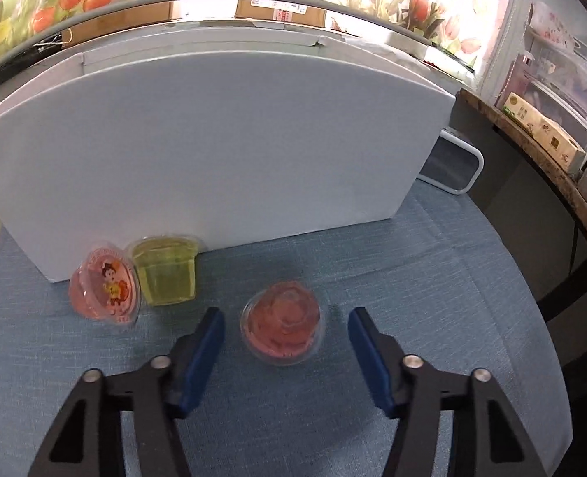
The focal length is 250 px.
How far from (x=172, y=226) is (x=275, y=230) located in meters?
0.07

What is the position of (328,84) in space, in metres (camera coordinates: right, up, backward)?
(0.016, 0.068, -0.097)

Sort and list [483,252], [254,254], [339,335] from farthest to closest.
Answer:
[483,252] → [254,254] → [339,335]

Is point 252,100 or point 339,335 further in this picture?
point 339,335

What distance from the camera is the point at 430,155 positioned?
0.812 feet

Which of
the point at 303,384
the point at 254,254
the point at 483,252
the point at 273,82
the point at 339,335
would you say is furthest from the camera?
the point at 483,252

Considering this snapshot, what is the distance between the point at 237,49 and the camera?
0.22 metres

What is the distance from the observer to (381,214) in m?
0.20

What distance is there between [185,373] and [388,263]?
6.06 inches

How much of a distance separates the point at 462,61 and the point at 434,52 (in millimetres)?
87

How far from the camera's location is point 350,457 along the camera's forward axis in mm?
90

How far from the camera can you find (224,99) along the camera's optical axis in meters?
0.09

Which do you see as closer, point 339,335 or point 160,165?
point 160,165

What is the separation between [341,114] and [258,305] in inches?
4.28

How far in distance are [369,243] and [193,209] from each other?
12.8 cm

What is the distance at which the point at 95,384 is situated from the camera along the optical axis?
0.05 metres

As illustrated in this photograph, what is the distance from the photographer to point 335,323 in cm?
14.1

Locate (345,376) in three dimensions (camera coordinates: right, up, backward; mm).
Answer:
(28, -75, -121)

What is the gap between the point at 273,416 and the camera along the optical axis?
0.10 metres

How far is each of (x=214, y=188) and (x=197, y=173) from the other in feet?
0.04

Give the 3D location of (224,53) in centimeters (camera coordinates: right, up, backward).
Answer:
(-2.5, 6.8, -7.2)

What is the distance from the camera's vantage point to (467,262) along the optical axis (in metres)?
0.20

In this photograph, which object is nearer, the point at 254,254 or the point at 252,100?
the point at 252,100
